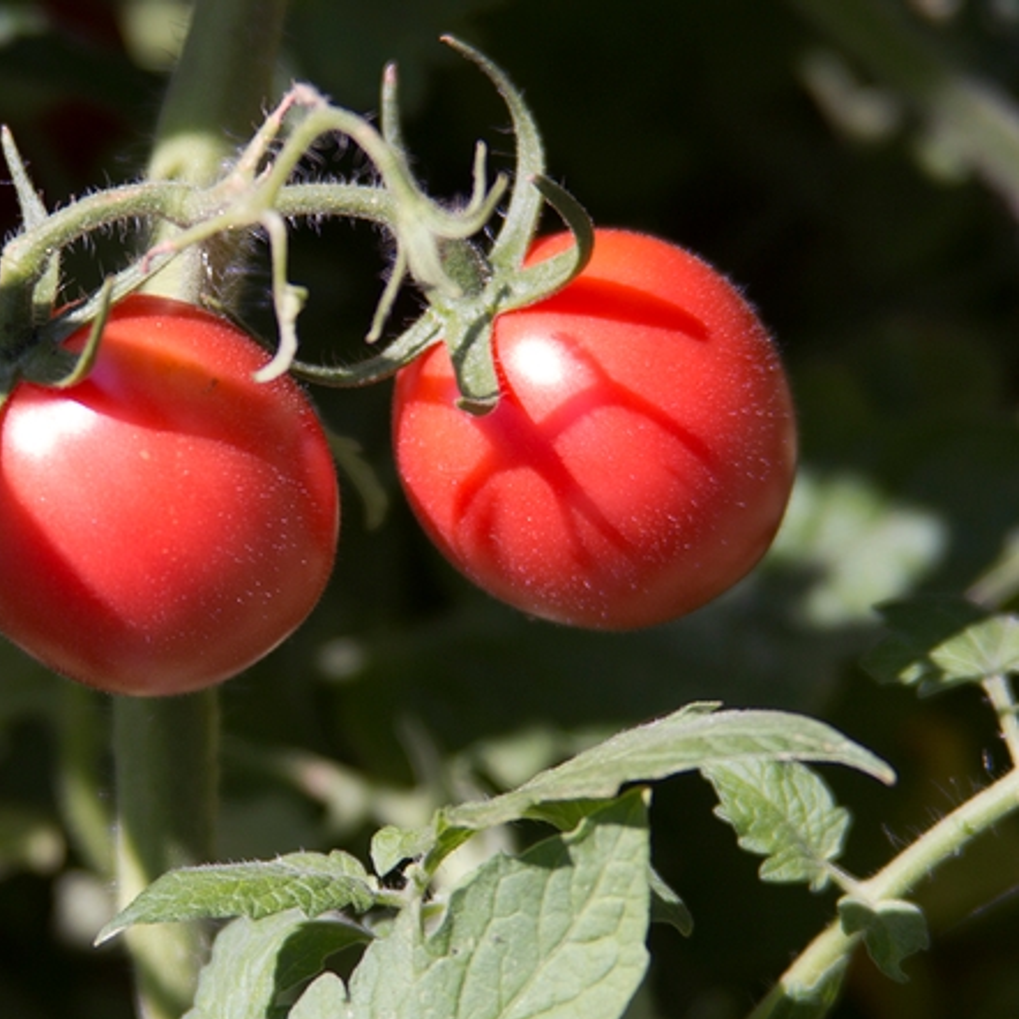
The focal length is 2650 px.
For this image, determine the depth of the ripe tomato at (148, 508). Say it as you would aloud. eleven inches
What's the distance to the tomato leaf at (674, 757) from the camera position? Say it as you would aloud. ten inches
